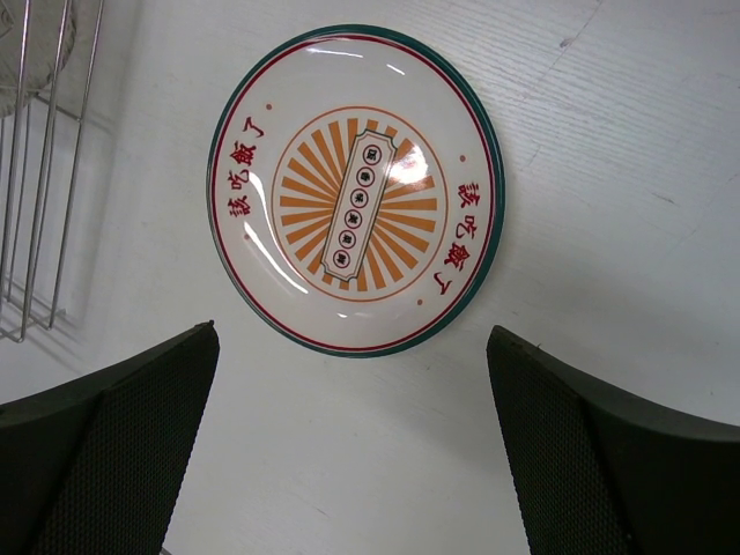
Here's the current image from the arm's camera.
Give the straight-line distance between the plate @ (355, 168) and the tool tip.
About 0.153 m.
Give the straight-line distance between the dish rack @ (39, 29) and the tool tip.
About 0.339 m.
